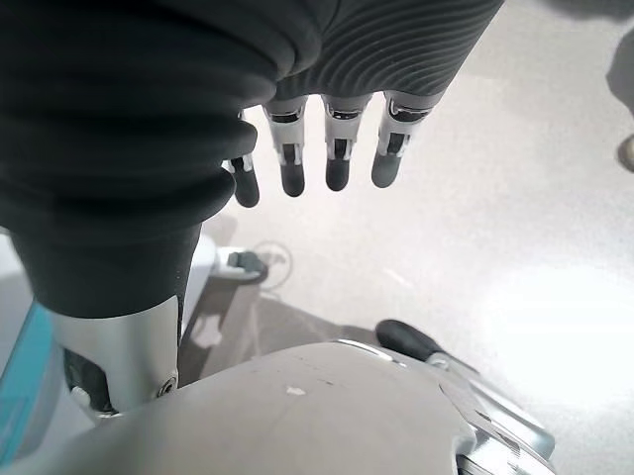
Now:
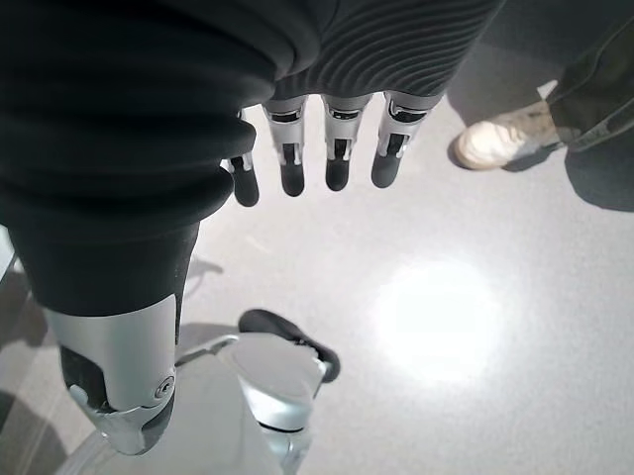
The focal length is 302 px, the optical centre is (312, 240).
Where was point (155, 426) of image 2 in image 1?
on the gripper
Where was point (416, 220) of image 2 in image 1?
[593, 242]
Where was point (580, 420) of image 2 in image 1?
out of view
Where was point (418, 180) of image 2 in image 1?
[599, 197]
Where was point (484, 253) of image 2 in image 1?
out of view
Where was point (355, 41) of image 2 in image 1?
on the gripper
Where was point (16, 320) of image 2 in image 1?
[207, 302]
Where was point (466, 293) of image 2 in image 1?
out of view
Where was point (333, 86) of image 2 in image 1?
on the gripper
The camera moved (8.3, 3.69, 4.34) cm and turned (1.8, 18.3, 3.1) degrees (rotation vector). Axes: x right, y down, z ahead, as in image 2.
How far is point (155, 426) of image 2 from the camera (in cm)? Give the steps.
Same point in image 1: it moves with the camera, so can't triangulate
Depth ~ 8.3 cm
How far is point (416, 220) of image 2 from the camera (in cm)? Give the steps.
Same point in image 1: (593, 242)
Lens distortion: small
With the camera's turn undone = (593, 242) rotated by (-1.8, -18.3, -3.1) degrees = (451, 240)
Shift in x = 451 - 416 = 35 px
Pixels from centre = 451 - 312 = 139 px
Depth = (focal length * move right - pixels from centre * move ahead) / shift = (302 * 8.3 - 139 * 4.34) / 35 = (2506.6 - 603.26) / 35 = 1903.34 / 35 = 54.4 cm
